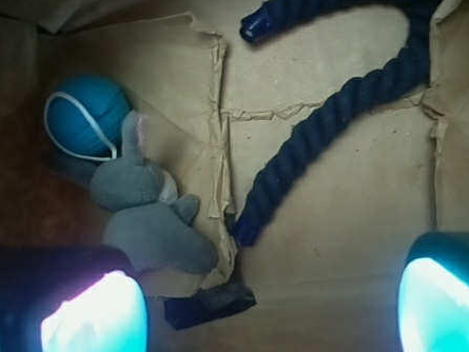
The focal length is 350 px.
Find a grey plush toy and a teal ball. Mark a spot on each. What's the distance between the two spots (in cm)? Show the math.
Grey plush toy: at (148, 226), depth ≈ 15.4 cm
Teal ball: at (98, 94), depth ≈ 16.0 cm
Offset in the image plane ≈ 6.5 cm
Depth offset = 16.0 - 15.4 = 0.6 cm
Distance = √(offset in the image plane² + depth offset²) = √(6.5² + 0.6²) = 6.5 cm
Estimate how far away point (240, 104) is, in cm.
18.3
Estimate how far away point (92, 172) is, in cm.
16.3
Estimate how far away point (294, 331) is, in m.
0.184
